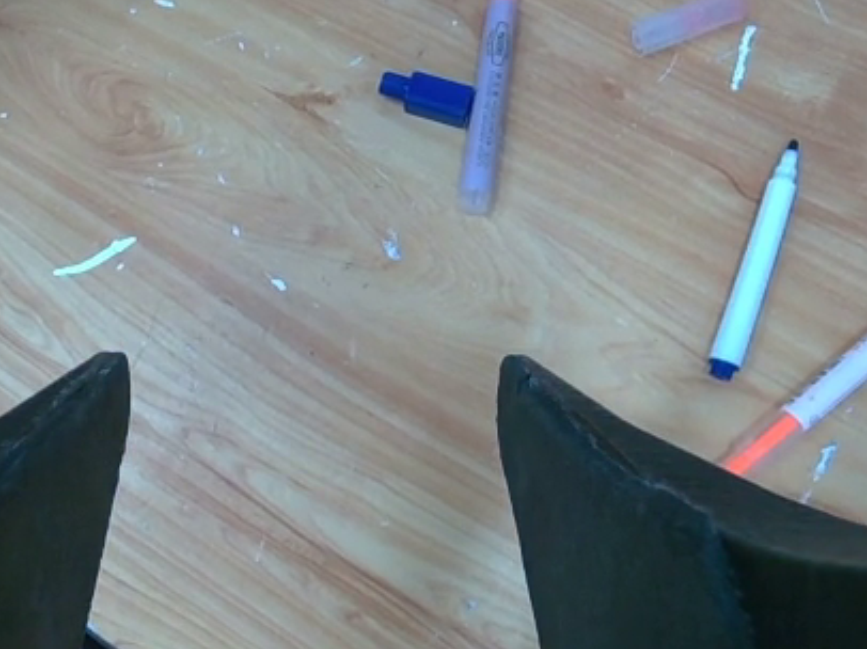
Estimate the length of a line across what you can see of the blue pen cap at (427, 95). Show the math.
Actual size ≈ 3.4 cm
Opposite edges: (379, 83), (469, 107)
Size in pixels = √((469 - 379)² + (107 - 83)²) = 93 px
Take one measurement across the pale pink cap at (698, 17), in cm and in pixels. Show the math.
Actual size ≈ 4.3 cm
Opposite edges: (633, 41), (746, 1)
Size in pixels = √((746 - 633)² + (41 - 1)²) = 120 px
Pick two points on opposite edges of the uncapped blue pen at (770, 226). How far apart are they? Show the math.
Actual size ≈ 8.6 cm
Opposite edges: (719, 379), (798, 144)
Size in pixels = √((798 - 719)² + (379 - 144)²) = 248 px
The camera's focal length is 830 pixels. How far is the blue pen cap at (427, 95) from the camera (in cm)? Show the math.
Depth = focal length × actual size / size in pixels = 830 × 3.4 / 93 = 30.3 cm
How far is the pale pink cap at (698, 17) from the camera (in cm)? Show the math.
Depth = focal length × actual size / size in pixels = 830 × 4.3 / 120 = 29.7 cm
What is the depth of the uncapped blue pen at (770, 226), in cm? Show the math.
Depth = focal length × actual size / size in pixels = 830 × 8.6 / 248 = 28.8 cm
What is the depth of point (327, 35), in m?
0.321
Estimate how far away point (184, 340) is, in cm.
30.3
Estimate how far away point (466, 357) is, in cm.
28.9
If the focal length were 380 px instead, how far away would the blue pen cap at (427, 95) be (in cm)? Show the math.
Depth = focal length × actual size / size in pixels = 380 × 3.4 / 93 = 13.9 cm
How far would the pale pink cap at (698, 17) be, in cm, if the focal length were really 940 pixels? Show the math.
Depth = focal length × actual size / size in pixels = 940 × 4.3 / 120 = 33.7 cm
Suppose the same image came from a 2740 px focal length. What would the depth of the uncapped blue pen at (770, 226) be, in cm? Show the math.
Depth = focal length × actual size / size in pixels = 2740 × 8.6 / 248 = 95.0 cm
